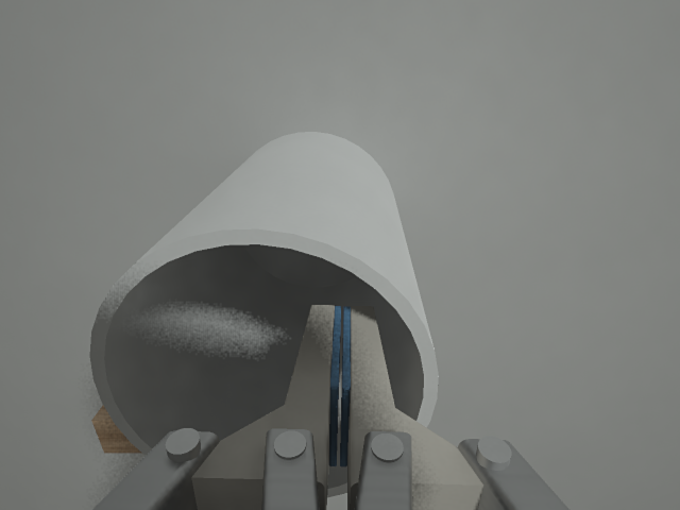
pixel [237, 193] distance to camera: 99 mm
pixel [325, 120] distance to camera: 173 mm
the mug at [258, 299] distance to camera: 178 mm
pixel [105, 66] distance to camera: 168 mm
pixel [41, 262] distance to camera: 207 mm
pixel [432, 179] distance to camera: 182 mm
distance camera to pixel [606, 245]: 191 mm
